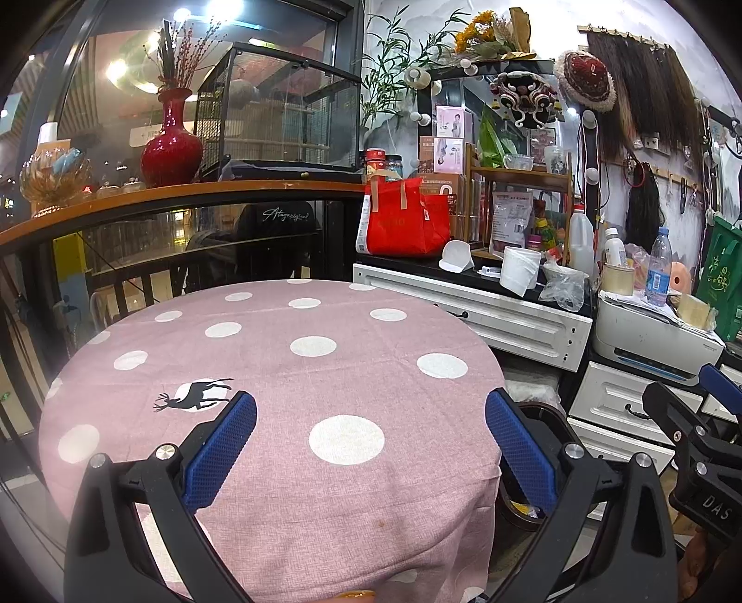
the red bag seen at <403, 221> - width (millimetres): 310
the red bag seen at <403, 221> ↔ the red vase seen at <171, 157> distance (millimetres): 801
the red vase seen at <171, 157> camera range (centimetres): 63.9
